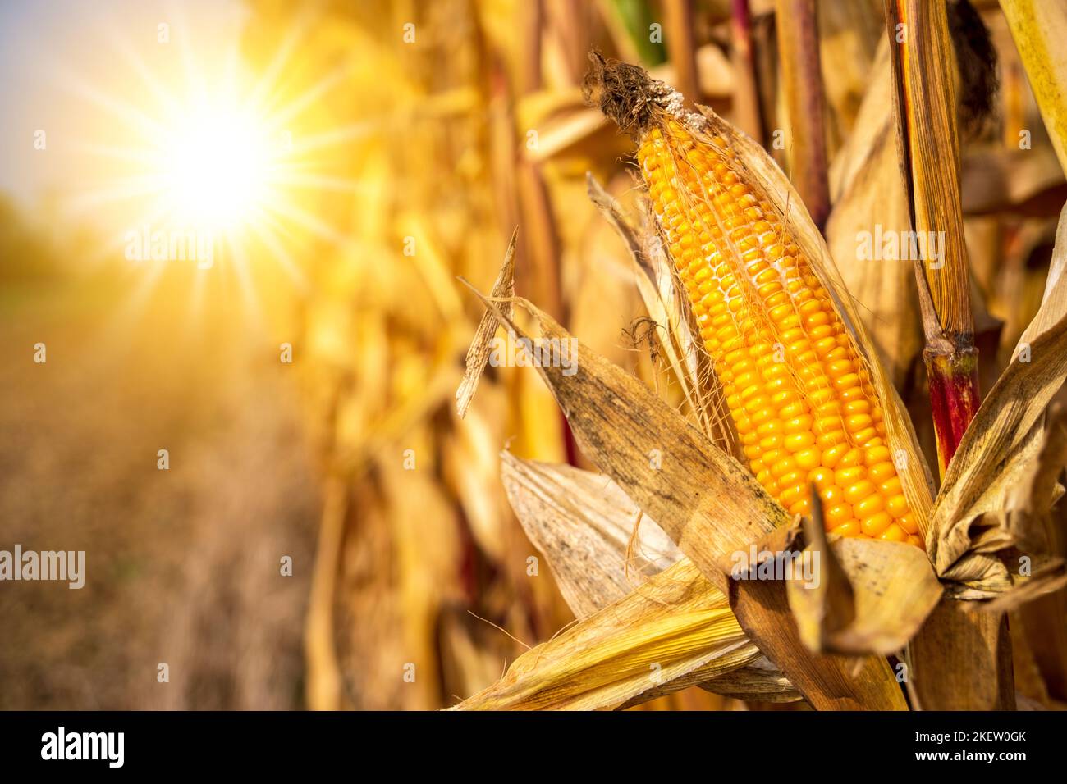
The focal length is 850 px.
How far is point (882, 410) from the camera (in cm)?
27.9
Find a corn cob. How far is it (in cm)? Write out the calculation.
Position in the image: (767, 329)
Edge pixels: (625, 73), (877, 538)
Size in the image = √((877 - 625)² + (538 - 73)²) = 529 px
Real size ≈ 17.6 cm
Depth = focal length × real size / size in the image = 850 × 17.6 / 529 = 28.3 cm
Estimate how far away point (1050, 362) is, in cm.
25.9
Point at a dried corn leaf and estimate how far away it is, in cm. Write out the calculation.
Position in the image: (700, 513)
Edge pixels: (518, 298), (882, 708)
Size in the image = √((882 - 518)² + (708 - 298)²) = 548 px
Real size ≈ 17.3 cm
Depth = focal length × real size / size in the image = 850 × 17.3 / 548 = 26.8 cm
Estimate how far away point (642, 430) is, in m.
0.270
